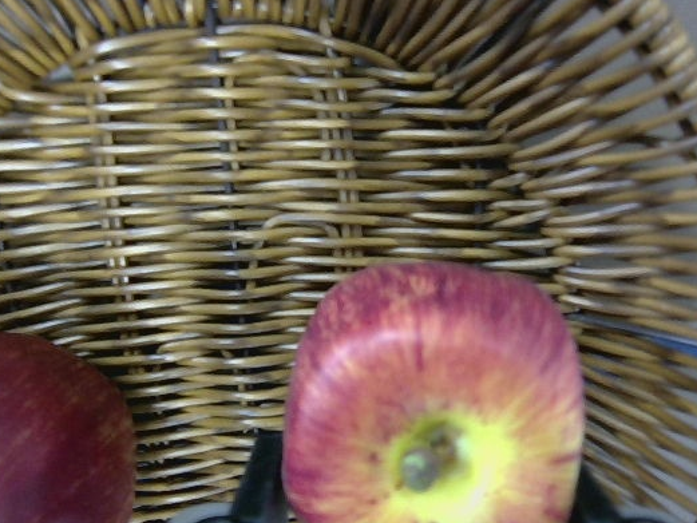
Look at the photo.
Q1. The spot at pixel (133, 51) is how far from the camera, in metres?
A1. 0.176m.

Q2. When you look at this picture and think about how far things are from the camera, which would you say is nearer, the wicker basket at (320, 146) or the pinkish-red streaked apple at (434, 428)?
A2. The pinkish-red streaked apple.

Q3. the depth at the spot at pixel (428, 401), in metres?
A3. 0.117m.

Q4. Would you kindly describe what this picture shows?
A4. It shows a close view of a woven wicker basket with a red and yellow apple at the bottom centre and part of a darker red fruit at the left edge.

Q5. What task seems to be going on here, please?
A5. Picking up or placing fruit

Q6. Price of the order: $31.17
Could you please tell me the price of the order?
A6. The price of the order is $31.17.

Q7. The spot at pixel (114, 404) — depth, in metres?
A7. 0.170m.

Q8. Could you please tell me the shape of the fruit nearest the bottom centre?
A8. It is roundish, with slightly squared-off sides.

